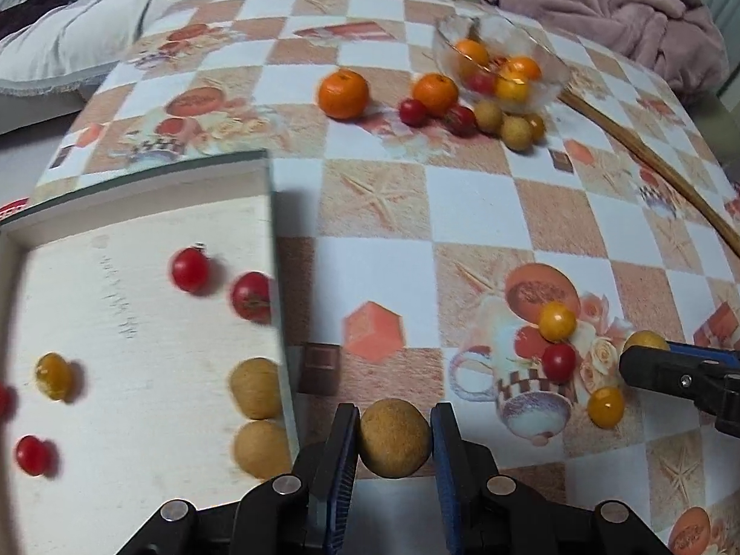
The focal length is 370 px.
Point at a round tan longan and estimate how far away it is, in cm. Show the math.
Location: (395, 438)
Edge pixels: (394, 398), (394, 479)
Size in the image = 479 - 398 = 81 px
Actual size ≈ 2.6 cm
Distance from the camera = focal length * actual size / size in the image = 370 * 2.6 / 81 = 11.9 cm
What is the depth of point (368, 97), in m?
0.233
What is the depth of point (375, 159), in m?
0.234
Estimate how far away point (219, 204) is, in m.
0.200
